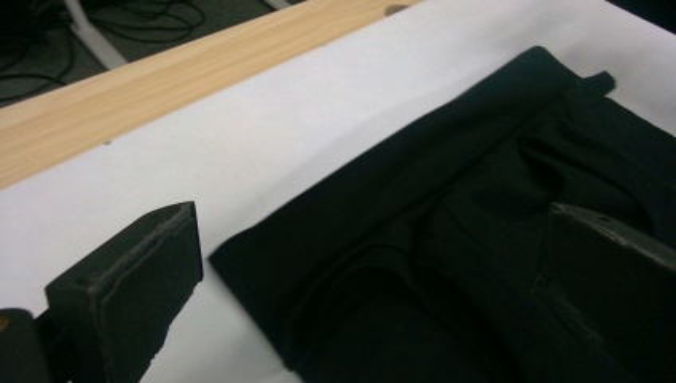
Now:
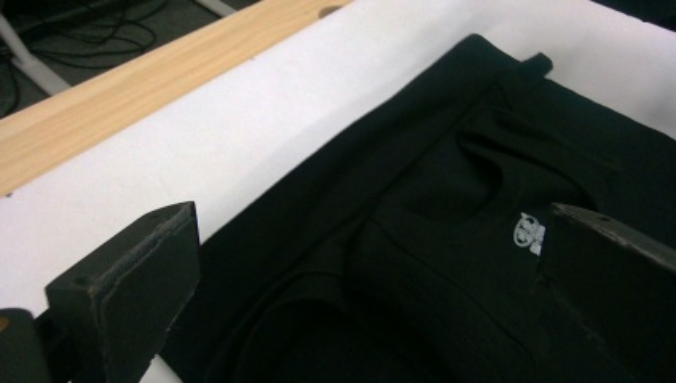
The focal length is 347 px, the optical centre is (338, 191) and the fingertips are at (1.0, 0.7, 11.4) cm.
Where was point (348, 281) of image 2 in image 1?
[414, 258]
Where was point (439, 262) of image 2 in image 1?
[500, 252]
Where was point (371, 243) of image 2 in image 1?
[440, 226]
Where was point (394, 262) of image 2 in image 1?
[459, 246]
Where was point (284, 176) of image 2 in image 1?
[354, 158]
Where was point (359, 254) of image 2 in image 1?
[428, 234]
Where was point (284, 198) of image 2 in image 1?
[355, 178]
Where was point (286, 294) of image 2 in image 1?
[360, 260]
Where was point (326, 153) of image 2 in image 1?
[392, 143]
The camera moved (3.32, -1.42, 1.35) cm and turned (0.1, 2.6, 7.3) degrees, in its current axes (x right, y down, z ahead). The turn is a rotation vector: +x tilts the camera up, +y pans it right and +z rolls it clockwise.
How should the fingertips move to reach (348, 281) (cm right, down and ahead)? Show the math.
Same point in image 1: (414, 258)
Lens distortion: small
Corrected for the turn = (414, 258) rotated by (-0.1, -2.6, -7.3) degrees = (406, 249)
Disparity in x = 406 - 348 = 58 px
Pixels from centre = 406 - 338 = 68 px
Depth = (focal length * move right - pixels from centre * move ahead) / disparity = (347 * 3.32 - 68 * 1.35) / 58 = (1152.04 - 91.8) / 58 = 1060.24 / 58 = 18.3 cm
Right of the camera = (x - centre x) * depth / focal length = (348 - 338) * 18.3 / 347 = 0.5 cm
Down from the camera = (y - centre y) * depth / focal length = (281 - 191) * 18.3 / 347 = 4.7 cm
From the fingertips = (right, down, depth) - fingertips = (0.5, 4.7, 18.3) - (1.0, 0.7, 11.4) = (-0.5, 4.0, 6.9) cm
Would closing now pinch that exact spot? no
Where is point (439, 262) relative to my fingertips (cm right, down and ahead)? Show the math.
Same point in image 1: (500, 252)
Lens distortion: small
Corrected for the turn = (500, 252) rotated by (-0.1, -2.6, -7.3) degrees = (488, 232)
Disparity in x = 488 - 439 = 49 px
Pixels from centre = 488 - 338 = 150 px
Depth = (focal length * move right - pixels from centre * move ahead) / disparity = (347 * 3.32 - 150 * 1.35) / 49 = (1152.04 - 202.5) / 49 = 949.54 / 49 = 19.4 cm
Right of the camera = (x - centre x) * depth / focal length = (439 - 338) * 19.4 / 347 = 5.6 cm
Down from the camera = (y - centre y) * depth / focal length = (262 - 191) * 19.4 / 347 = 4.0 cm
From the fingertips = (right, down, depth) - fingertips = (5.6, 4.0, 19.4) - (1.0, 0.7, 11.4) = (4.6, 3.3, 8.0) cm
Would closing now pinch that exact spot? no
